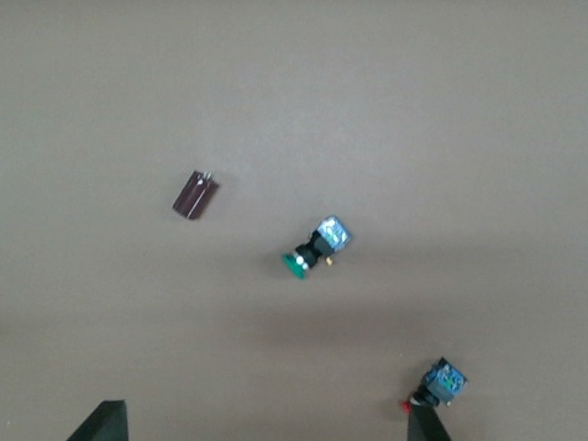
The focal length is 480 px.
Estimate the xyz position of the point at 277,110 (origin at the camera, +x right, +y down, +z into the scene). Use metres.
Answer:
(-0.019, -0.126, 0.556)

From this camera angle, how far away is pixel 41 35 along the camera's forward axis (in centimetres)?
56.2

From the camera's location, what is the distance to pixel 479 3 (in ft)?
1.769

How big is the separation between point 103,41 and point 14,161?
0.177m

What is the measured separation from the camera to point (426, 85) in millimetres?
547

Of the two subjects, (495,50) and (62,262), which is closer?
(495,50)

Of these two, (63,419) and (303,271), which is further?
(63,419)

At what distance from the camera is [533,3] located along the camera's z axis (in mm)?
537

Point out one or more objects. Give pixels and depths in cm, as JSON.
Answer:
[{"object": "green button", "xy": [318, 251], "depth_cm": 54.2}]

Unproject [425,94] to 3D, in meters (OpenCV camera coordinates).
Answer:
(0.150, -0.143, 0.548)

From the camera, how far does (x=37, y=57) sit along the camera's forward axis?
1.849ft

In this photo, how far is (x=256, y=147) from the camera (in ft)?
1.836

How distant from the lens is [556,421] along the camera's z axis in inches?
22.32

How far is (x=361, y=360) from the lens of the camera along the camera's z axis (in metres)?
0.571

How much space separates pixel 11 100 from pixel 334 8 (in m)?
0.389

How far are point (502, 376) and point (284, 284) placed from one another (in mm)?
287

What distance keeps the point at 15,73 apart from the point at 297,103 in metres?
0.330
